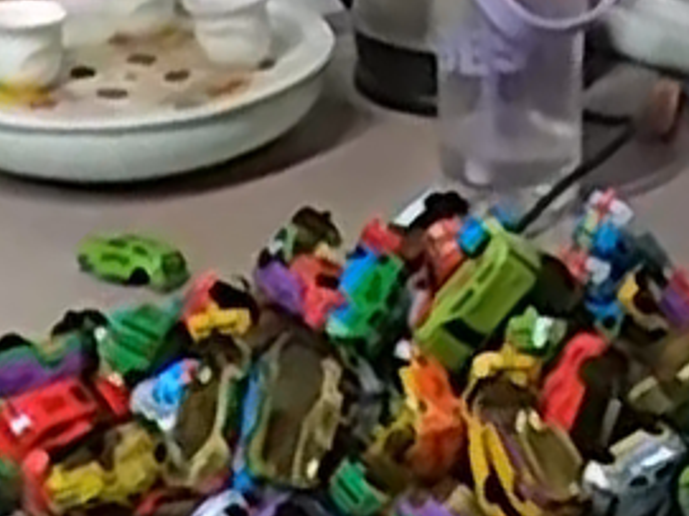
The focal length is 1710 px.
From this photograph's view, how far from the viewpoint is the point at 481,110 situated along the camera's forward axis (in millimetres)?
970

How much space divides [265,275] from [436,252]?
77mm

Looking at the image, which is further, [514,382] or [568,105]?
[568,105]

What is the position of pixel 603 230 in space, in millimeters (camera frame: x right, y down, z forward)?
(123, -13, 806)

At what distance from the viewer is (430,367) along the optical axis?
0.714 metres

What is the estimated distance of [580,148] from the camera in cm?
99.1

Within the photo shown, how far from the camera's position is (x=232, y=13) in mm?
1060

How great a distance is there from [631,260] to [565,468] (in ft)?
0.535

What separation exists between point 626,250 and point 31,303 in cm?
31.4

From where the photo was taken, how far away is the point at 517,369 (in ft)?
2.312

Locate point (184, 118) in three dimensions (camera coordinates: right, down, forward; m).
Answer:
(-0.092, -0.081, 0.995)

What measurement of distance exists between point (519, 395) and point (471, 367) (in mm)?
29

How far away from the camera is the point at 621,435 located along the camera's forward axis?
0.714 m

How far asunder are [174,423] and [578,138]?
0.356m

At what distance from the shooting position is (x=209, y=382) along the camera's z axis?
0.712 m

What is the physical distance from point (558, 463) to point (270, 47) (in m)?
0.477

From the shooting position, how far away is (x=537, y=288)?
0.722m

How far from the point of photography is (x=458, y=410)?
27.03 inches

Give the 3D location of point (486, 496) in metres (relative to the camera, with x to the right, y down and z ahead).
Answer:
(0.056, 0.093, 0.666)
